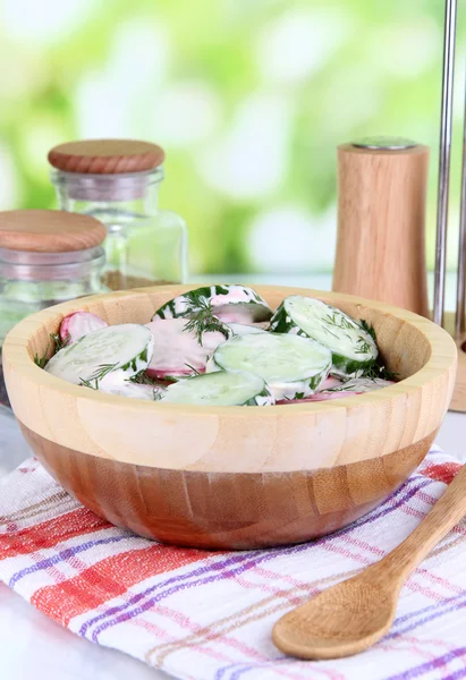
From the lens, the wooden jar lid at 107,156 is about 0.86 m away.
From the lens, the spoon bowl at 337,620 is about 0.55 m away.
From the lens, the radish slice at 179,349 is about 0.64 m away.
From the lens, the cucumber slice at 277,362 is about 0.61 m away.
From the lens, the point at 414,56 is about 0.99 m away.
